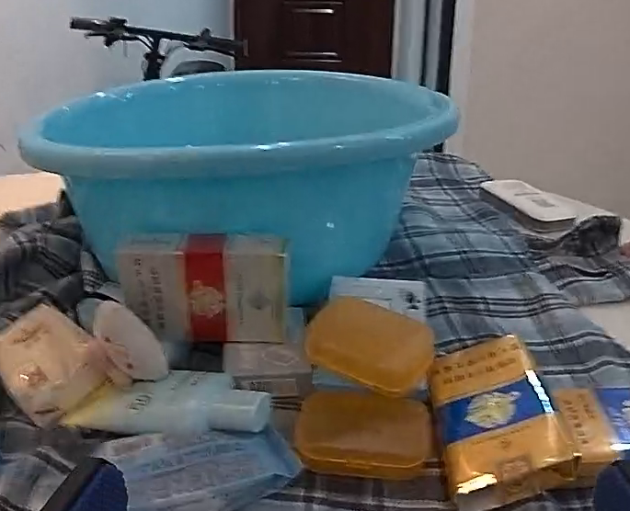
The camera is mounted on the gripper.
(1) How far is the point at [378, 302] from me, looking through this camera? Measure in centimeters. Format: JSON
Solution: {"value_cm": 31.4}
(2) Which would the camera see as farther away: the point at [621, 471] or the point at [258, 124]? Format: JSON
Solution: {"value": "point at [258, 124]"}
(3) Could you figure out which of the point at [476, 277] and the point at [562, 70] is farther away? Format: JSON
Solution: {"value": "point at [562, 70]"}
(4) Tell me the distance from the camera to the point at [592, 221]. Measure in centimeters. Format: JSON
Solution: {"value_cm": 41.5}
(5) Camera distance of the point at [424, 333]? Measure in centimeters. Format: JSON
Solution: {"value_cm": 26.9}
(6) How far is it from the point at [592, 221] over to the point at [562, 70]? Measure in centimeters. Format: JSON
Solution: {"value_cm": 130.0}
